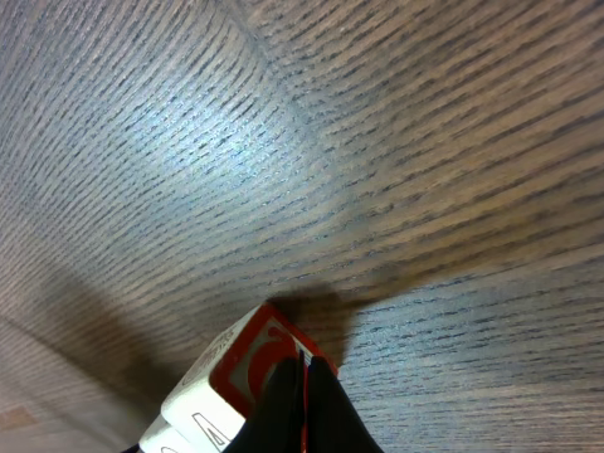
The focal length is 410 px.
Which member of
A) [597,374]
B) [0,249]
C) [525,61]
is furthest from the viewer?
[0,249]

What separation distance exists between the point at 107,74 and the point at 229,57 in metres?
0.035

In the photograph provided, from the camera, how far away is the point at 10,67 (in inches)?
4.30

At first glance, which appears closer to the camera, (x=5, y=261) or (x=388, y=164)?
(x=388, y=164)

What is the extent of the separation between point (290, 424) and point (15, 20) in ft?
0.371

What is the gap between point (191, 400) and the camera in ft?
0.311

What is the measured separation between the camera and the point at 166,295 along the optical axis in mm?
131

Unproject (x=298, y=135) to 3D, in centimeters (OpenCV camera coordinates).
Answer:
(-0.1, -1.9, 8.4)

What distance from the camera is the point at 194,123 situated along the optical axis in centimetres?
9.3

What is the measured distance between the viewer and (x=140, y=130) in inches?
3.97

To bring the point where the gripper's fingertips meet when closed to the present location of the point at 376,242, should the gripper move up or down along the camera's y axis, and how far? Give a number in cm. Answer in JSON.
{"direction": "up", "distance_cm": 3.1}

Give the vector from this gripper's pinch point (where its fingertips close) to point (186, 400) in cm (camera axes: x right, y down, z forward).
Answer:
(-2.7, 0.6, 0.1)

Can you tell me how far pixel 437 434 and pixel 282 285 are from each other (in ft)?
0.196

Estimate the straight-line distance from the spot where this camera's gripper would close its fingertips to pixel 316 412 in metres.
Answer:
0.028

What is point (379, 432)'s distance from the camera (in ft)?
0.399

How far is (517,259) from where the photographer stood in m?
0.077

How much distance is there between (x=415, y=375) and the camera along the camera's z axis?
0.340 feet

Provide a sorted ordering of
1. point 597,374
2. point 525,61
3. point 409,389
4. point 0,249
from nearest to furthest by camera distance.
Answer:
point 525,61 < point 597,374 < point 409,389 < point 0,249

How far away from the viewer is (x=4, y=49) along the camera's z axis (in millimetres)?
107

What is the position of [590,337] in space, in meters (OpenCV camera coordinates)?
(0.057, 0.022, 0.079)

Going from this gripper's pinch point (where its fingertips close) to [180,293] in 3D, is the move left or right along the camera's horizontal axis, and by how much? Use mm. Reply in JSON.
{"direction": "left", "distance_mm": 38}

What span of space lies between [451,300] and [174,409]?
71mm

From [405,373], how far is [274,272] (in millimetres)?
42

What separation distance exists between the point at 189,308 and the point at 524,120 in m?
0.106

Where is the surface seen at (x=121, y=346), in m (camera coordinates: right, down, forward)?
(-0.072, 0.048, 0.162)

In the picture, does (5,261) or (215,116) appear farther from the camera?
(5,261)

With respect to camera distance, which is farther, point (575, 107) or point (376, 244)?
point (376, 244)
